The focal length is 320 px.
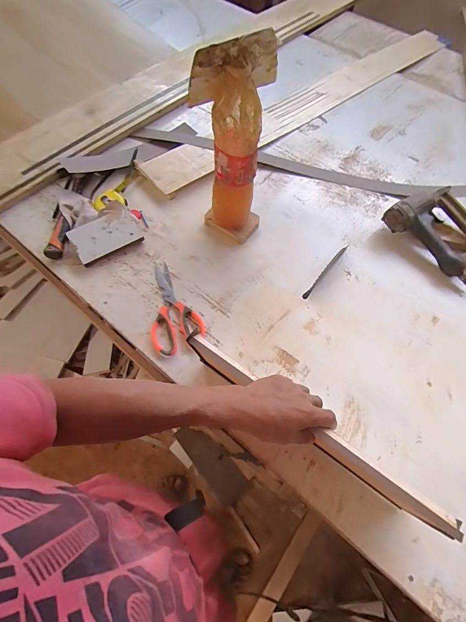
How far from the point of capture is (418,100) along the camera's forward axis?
970 mm

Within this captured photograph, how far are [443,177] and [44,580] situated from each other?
104.2cm

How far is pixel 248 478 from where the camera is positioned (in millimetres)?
1131

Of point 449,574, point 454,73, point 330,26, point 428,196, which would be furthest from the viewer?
point 330,26

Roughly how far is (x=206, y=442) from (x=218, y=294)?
0.785 meters

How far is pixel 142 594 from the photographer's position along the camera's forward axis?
0.815ft

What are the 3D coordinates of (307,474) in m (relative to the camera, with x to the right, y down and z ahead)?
(0.118, 0.257, 0.498)

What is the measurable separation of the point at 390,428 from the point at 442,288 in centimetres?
32.9

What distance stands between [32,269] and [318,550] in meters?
1.534

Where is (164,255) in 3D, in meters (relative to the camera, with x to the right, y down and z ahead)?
(-0.146, -0.119, 0.681)

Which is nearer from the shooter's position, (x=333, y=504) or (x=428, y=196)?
(x=333, y=504)

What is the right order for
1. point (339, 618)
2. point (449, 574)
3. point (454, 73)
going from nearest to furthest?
point (449, 574), point (339, 618), point (454, 73)

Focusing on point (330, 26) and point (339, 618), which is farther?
point (330, 26)

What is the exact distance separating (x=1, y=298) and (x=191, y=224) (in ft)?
3.757

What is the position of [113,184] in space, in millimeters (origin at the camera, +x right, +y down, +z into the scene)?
(-272, -288, 721)

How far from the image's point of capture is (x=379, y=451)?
0.515 meters

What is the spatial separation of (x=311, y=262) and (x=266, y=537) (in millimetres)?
1006

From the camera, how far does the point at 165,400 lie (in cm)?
34.6

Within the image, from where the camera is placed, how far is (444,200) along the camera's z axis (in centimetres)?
69.5

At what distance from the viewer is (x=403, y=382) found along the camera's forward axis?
1.867ft

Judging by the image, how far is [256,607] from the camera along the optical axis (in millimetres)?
962

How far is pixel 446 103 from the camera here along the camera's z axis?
965mm

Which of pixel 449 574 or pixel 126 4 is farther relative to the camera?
pixel 126 4
